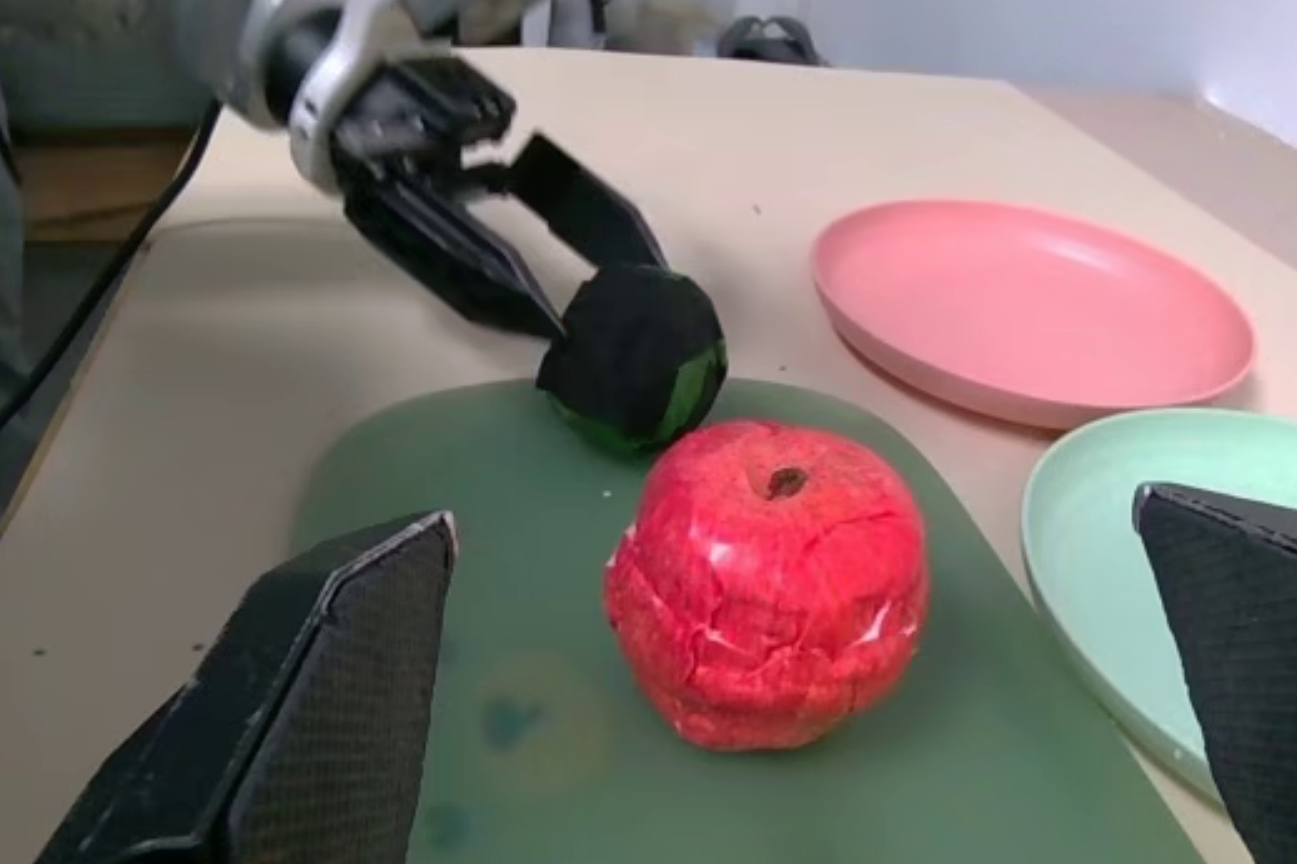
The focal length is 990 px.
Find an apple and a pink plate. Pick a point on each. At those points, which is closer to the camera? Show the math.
Apple: at (769, 567), depth ≈ 20.2 cm
Pink plate: at (1025, 316), depth ≈ 44.9 cm
Depths: 20.2 < 44.9
Closer to the camera: apple
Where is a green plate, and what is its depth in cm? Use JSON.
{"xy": [1092, 579], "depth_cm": 30.2}
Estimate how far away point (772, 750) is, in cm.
24.2
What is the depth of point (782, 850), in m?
0.221
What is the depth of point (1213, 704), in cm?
8.7
